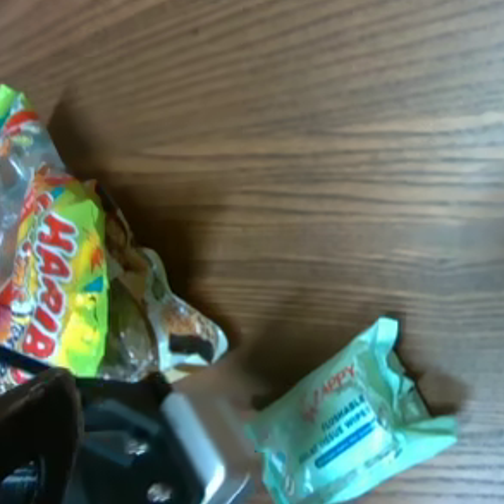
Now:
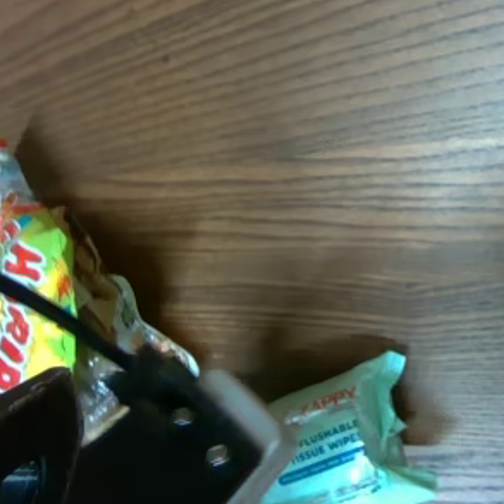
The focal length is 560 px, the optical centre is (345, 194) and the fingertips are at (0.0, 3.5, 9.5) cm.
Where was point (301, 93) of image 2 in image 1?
[333, 66]
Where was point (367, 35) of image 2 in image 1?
[400, 5]
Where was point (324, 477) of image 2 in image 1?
[349, 454]
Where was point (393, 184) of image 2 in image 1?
[425, 159]
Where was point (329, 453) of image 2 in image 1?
[347, 431]
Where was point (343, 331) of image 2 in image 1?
[373, 306]
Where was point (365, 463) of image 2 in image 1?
[382, 432]
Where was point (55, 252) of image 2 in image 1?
[88, 223]
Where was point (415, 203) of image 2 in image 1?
[448, 178]
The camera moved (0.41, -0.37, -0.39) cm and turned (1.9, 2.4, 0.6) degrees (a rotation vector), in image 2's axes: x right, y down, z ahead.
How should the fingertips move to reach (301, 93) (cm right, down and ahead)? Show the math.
Match in image 1: (333, 66)
Lens distortion: small
Corrected for the turn = (333, 66) rotated by (-1.9, -2.4, -0.6) degrees = (308, 85)
Disparity in y = 85 - 93 = -8 px, too small to triangulate
Depth by eye ≈ 31.0 cm
Right of the camera = (x - centre x) * depth / focal length = (301 - 345) * 31.0 / 560 = -2.4 cm
Down from the camera = (y - centre y) * depth / focal length = (93 - 194) * 31.0 / 560 = -5.6 cm
From the fingertips = (right, down, depth) - fingertips = (-2.4, -5.6, 31.0) - (0.0, 3.5, 9.5) = (-2.4, -9.1, 21.5) cm
Between the fingers? no
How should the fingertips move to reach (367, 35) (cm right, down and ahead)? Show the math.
Match in image 1: (400, 5)
Lens distortion: small
Corrected for the turn = (400, 5) rotated by (-1.9, -2.4, -0.6) degrees = (374, 26)
Disparity in y = 26 - 35 = -9 px, too small to triangulate
Depth by eye ≈ 29.5 cm
Right of the camera = (x - centre x) * depth / focal length = (367 - 345) * 29.5 / 560 = 1.2 cm
Down from the camera = (y - centre y) * depth / focal length = (35 - 194) * 29.5 / 560 = -8.4 cm
From the fingertips = (right, down, depth) - fingertips = (1.2, -8.4, 29.5) - (0.0, 3.5, 9.5) = (1.2, -11.9, 20.0) cm
Between the fingers? no
